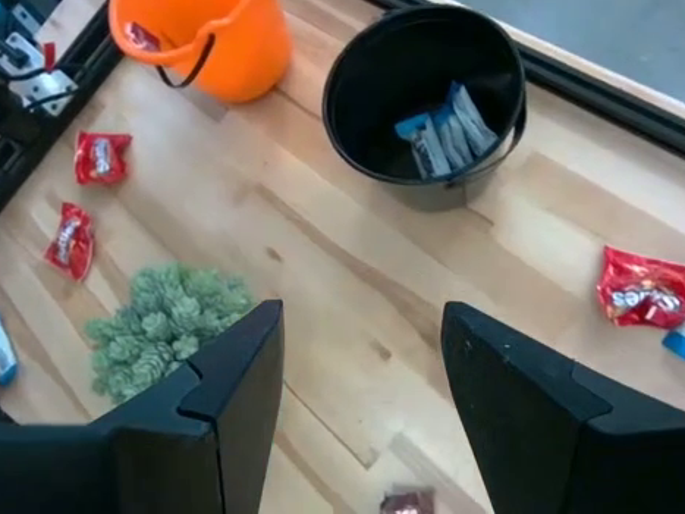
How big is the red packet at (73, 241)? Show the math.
Actual span ~ 7.4 cm
Edges: (63, 271), (84, 211)
Apparent span = sqrt((84 - 63)**2 + (271 - 211)**2) = 64 px
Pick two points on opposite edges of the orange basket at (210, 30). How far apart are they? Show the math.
Actual span ~ 17.1 cm
Edges: (118, 44), (291, 44)
Apparent span = 291 - 118 = 173 px
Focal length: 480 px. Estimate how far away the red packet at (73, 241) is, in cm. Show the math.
Depth = focal length * actual span / apparent span = 480 * 7.4 / 64 = 55.5 cm
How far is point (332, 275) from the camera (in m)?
0.455
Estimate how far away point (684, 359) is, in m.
0.344
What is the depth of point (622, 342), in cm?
36.0
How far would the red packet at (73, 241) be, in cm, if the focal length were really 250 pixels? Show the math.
Depth = focal length * actual span / apparent span = 250 * 7.4 / 64 = 28.9 cm
